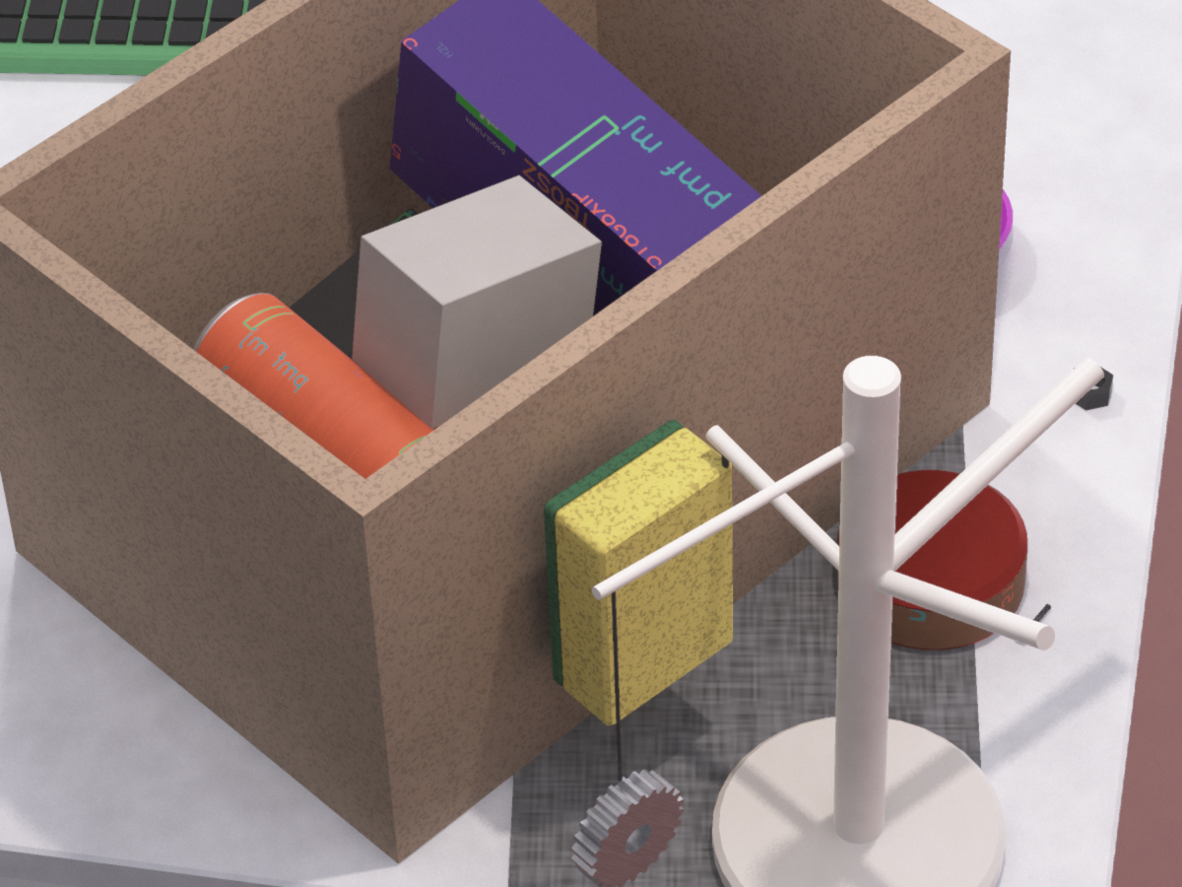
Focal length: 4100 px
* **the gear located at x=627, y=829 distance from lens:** 1.59 meters.
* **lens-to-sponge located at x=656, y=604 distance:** 1.70 meters.
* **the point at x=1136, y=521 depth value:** 1.88 meters.
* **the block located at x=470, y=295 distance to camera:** 1.69 meters.
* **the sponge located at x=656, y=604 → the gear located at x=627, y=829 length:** 0.14 meters.
